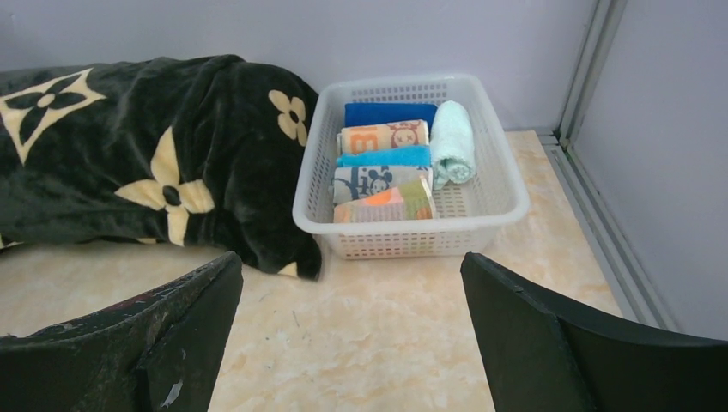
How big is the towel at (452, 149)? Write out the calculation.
Real size ~ 13.2 cm
Opposite edges: (448, 100), (455, 182)
Apparent size = sqrt((455 - 448)**2 + (182 - 100)**2) = 82 px
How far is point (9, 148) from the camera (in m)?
0.461
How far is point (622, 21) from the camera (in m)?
0.510
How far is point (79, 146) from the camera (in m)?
0.452
